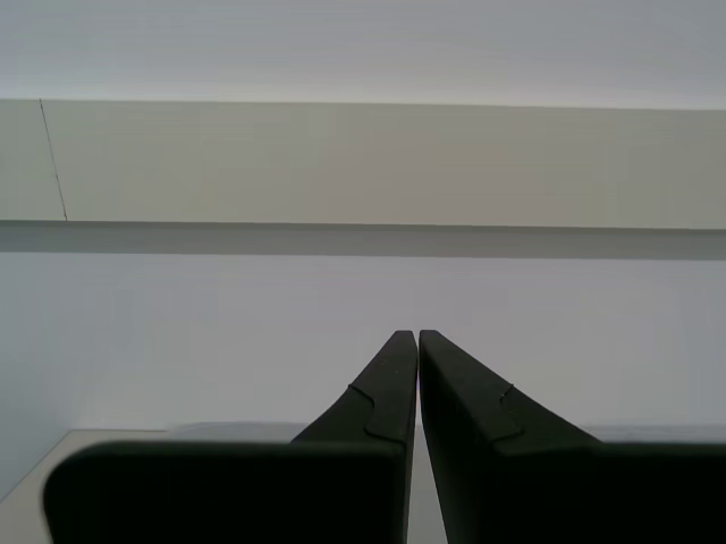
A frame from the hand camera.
> Is it the point at (307, 296) or the point at (575, 49) that's closer to the camera?
point at (575, 49)
> For the point at (627, 339) and the point at (705, 73), how much farther from the camera is the first in centimeters? Leave out the unit.
10.2
> Quick one: the point at (491, 278) or the point at (131, 219), which is farther out from the camera?
point at (491, 278)
> I need the actual distance from the point at (307, 296) to the point at (627, 339), not the on-screen one. [centimeters] Leave out the unit.
35.2
> Let me know whether the point at (385, 27) is farther from the camera than 20 centimeters. Answer yes or no.
Yes
